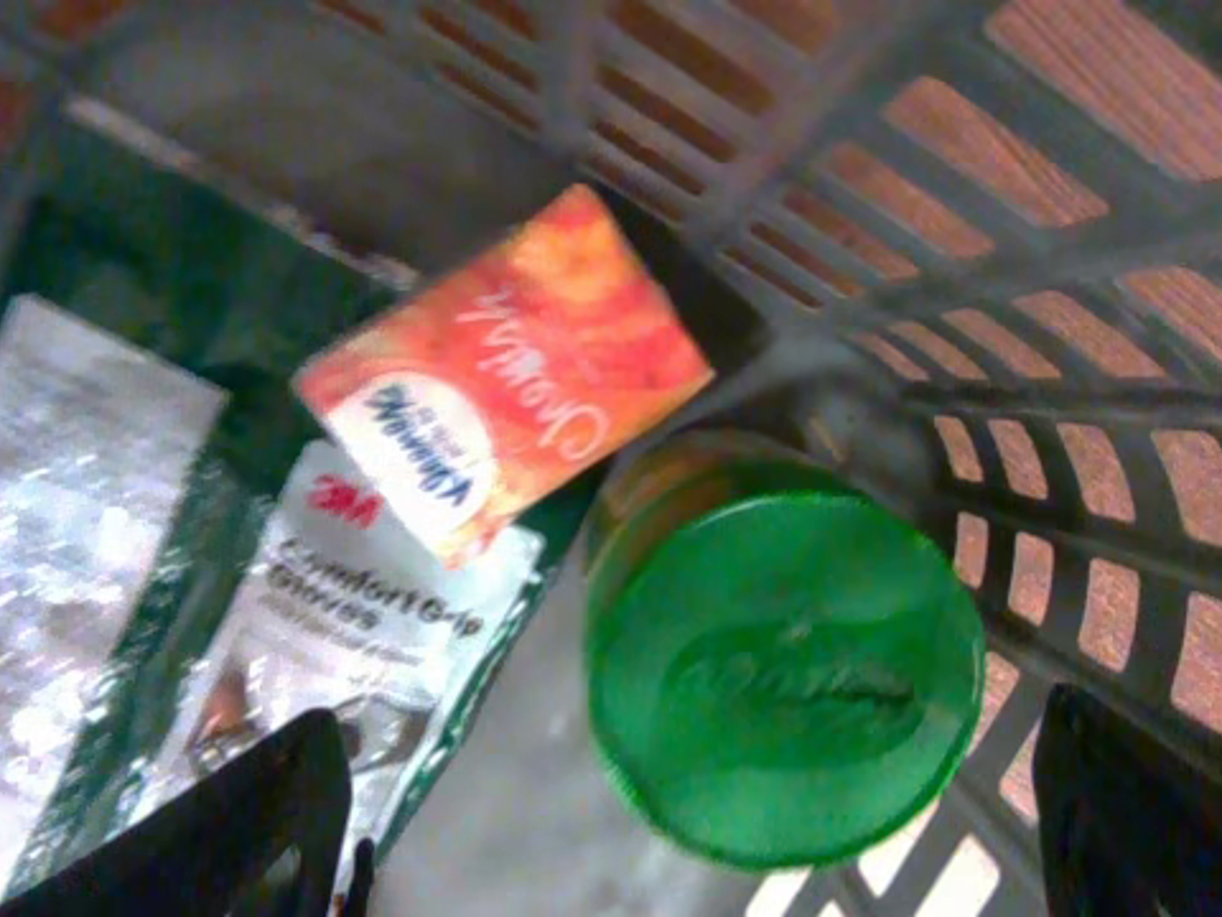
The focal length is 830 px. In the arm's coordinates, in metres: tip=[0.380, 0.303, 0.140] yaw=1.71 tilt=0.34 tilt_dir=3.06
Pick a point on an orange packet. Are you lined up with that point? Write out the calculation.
Orange packet: at (502, 370)
Going straight down, the gripper lands at: (654, 676)
Error right in the image ≈ -0.026 m
Error up in the image ≈ 0.043 m
Image right, in the arm's axes = (cos(yaw), sin(yaw)) = (cos(1.71), sin(1.71)) = (-0.139, 0.990)
Image up, in the arm's axes = (-sin(yaw), cos(yaw)) = (-0.990, -0.139)
Move = error right × image right + error up × image up = -0.026 × (-0.139, 0.990) + 0.043 × (-0.990, -0.139) = (-0.039, -0.032) m
Goal = tip + move = (0.380, 0.303) + (-0.039, -0.032) = (0.341, 0.271) m
Distance to move = √((-0.039)² + (-0.032)²) = 0.050 m
Lined up (within 0.02 m)? 0.050 ≥ 0.02, so no
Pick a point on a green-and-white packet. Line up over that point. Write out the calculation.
Green-and-white packet: at (365, 612)
Going straight down, the gripper lands at: (654, 676)
Error right in the image ≈ -0.057 m
Error up in the image ≈ -0.007 m (measured in the arm's xy plane; from this camera angle, the point appears above the landing spot)
Image right, in the arm's axes = (cos(yaw), sin(yaw)) = (cos(1.71), sin(1.71)) = (-0.139, 0.990)
Image up, in the arm's axes = (-sin(yaw), cos(yaw)) = (-0.990, -0.139)
Move = error right × image right + error up × image up = -0.057 × (-0.139, 0.990) + (-0.007) × (-0.990, -0.139) = (0.015, -0.055) m
Goal = tip + move = (0.380, 0.303) + (0.015, -0.055) = (0.395, 0.248) m
Distance to move = √(0.015² + (-0.055)²) = 0.057 m
Already lined up (within 0.02 m)? 0.057 ≥ 0.02, so no
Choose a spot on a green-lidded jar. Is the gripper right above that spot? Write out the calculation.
Green-lidded jar: at (785, 668)
Going straight down, the gripper lands at: (654, 676)
Error right in the image ≈ 0.018 m
Error up in the image ≈ 0.000 m
Image right, in the arm's axes = (cos(yaw), sin(yaw)) = (cos(1.71), sin(1.71)) = (-0.139, 0.990)
Image up, in the arm's axes = (-sin(yaw), cos(yaw)) = (-0.990, -0.139)
Move = error right × image right + error up × image up = 0.018 × (-0.139, 0.990) + 0.000 × (-0.990, -0.139) = (-0.003, 0.018) m
Goal = tip + move = (0.380, 0.303) + (-0.003, 0.018) = (0.377, 0.321) m
Distance to move = √((-0.003)² + 0.018²) = 0.018 m
Lined up (within 0.02 m)? 0.018 < 0.02, so yes
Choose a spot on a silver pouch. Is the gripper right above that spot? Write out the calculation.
Silver pouch: at (8, 587)
Going straight down, the gripper lands at: (654, 676)
Error right in the image ≈ -0.127 m
Error up in the image ≈ -0.001 m
Image right, in the arm's axes = (cos(yaw), sin(yaw)) = (cos(1.71), sin(1.71)) = (-0.139, 0.990)
Image up, in the arm's axes = (-sin(yaw), cos(yaw)) = (-0.990, -0.139)
Move = error right × image right + error up × image up = -0.127 × (-0.139, 0.990) + (-0.001) × (-0.990, -0.139) = (0.019, -0.126) m
Goal = tip + move = (0.380, 0.303) + (0.019, -0.126) = (0.399, 0.177) m
Distance to move = √(0.019² + (-0.126)²) = 0.127 m
Lined up (within 0.02 m)? 0.127 ≥ 0.02, so no
